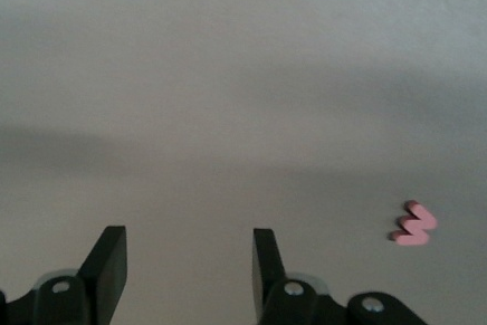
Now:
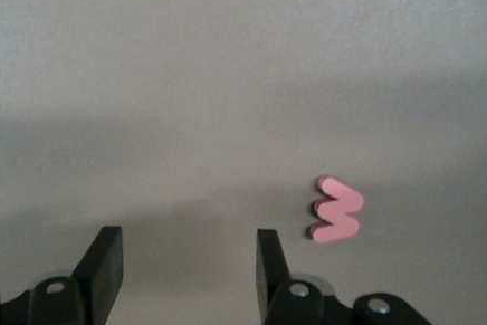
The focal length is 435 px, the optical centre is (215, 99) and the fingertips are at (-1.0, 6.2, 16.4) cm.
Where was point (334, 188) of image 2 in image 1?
[419, 211]
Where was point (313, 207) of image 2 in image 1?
[399, 220]
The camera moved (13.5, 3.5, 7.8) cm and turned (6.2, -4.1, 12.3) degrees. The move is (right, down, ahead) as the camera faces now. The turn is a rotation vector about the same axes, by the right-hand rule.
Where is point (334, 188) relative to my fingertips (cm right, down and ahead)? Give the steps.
Match in image 1: (419, 211)
Lens distortion: small
With the camera's turn undone = (419, 211) rotated by (-6.2, 4.1, -12.3) degrees = (491, 215)
Disparity in x = 491 - 334 = 157 px
Pixels from centre = 491 - 215 = 276 px
Depth = (focal length · move right - pixels from centre · move ahead) / disparity = (435 · 13.5 - 276 · 7.8) / 157 = (5872.5 - 2152.8) / 157 = 3719.7 / 157 = 23.7 cm
Right of the camera = (x - centre x) · depth / focal length = (334 - 215) · 23.7 / 435 = 6.5 cm
Down from the camera = (y - centre y) · depth / focal length = (188 - 99) · 23.7 / 435 = 4.8 cm
From the fingertips = (right, down, depth) - fingertips = (6.5, 4.8, 23.7) - (-1.0, 6.2, 16.4) = (7.5, -1.4, 7.3) cm
Between the fingers? no
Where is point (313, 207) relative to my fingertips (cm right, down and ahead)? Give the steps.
Match in image 1: (399, 220)
Lens distortion: small
With the camera's turn undone = (399, 220) rotated by (-6.2, 4.1, -12.3) degrees = (472, 228)
Disparity in x = 472 - 313 = 159 px
Pixels from centre = 472 - 215 = 257 px
Depth = (focal length · move right - pixels from centre · move ahead) / disparity = (435 · 13.5 - 257 · 7.8) / 159 = (5872.5 - 2004.6) / 159 = 3867.9 / 159 = 24.3 cm
Right of the camera = (x - centre x) · depth / focal length = (313 - 215) · 24.3 / 435 = 5.5 cm
Down from the camera = (y - centre y) · depth / focal length = (207 - 99) · 24.3 / 435 = 6.0 cm
From the fingertips = (right, down, depth) - fingertips = (5.5, 6.0, 24.3) - (-1.0, 6.2, 16.4) = (6.5, -0.2, 7.9) cm
Between the fingers? no
